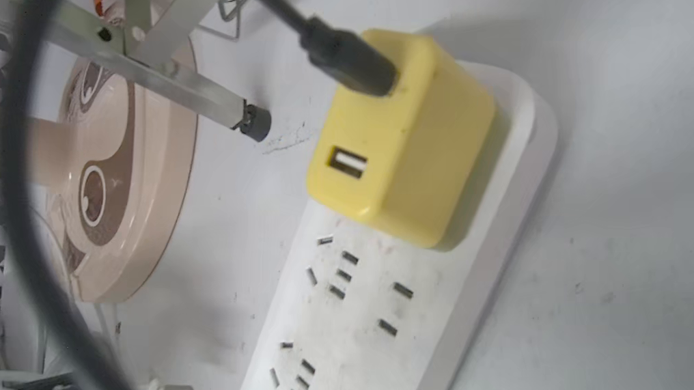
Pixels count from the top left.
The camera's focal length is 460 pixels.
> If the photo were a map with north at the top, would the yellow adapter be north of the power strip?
yes
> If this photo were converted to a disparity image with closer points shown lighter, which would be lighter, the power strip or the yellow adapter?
the yellow adapter
